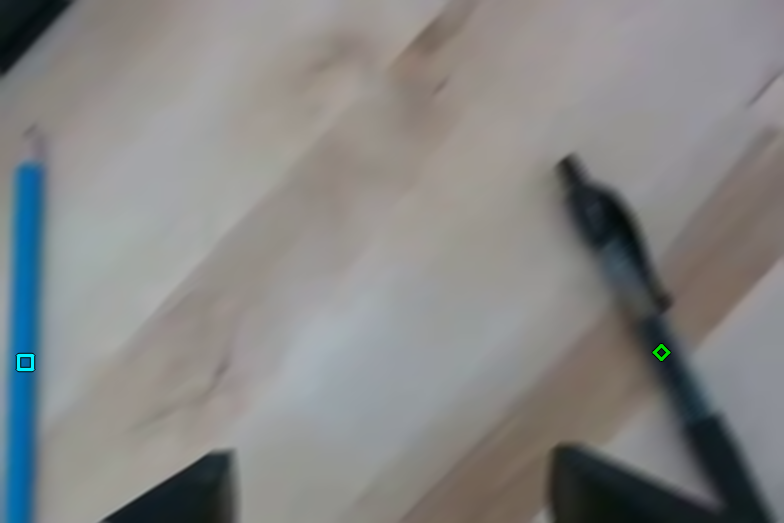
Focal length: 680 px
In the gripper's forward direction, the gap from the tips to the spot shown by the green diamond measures 98 mm.
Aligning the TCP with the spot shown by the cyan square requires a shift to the left.
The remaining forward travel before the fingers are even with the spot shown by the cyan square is 106 mm.
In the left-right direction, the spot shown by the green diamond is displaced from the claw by 91 mm right.
